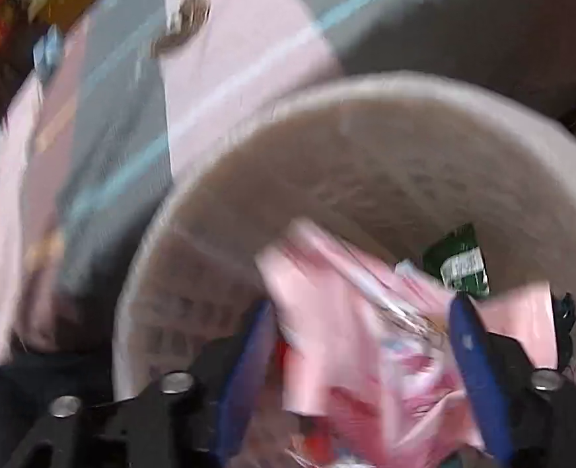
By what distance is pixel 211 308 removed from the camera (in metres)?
0.273

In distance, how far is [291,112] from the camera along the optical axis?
0.704 feet

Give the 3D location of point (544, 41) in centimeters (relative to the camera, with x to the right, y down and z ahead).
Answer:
(19.1, -14.7, 23.9)

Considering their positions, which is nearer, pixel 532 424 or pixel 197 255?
pixel 532 424

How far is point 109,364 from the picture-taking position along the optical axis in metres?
0.351

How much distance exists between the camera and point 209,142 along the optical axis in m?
0.257

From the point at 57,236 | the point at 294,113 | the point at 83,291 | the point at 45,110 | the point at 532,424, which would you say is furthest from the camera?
the point at 45,110

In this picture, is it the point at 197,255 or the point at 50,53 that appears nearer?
the point at 197,255

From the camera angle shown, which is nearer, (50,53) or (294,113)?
(294,113)

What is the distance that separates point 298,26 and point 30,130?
477 mm

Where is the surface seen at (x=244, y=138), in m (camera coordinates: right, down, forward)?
(-0.026, -0.054, 0.227)

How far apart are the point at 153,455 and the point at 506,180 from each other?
0.186 m

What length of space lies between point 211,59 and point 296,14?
76mm

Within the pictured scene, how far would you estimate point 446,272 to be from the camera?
0.868ft

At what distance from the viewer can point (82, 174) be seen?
0.343 meters

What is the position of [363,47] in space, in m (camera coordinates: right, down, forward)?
(0.043, -0.112, 0.224)

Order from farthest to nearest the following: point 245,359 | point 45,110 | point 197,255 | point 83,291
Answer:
1. point 45,110
2. point 83,291
3. point 197,255
4. point 245,359

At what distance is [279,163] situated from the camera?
24.0cm

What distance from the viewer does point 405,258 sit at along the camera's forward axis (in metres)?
0.306

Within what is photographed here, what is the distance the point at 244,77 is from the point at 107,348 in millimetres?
279

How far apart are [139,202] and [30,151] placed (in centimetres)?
33.4

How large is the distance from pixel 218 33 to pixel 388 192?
0.619ft

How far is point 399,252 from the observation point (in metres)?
0.303
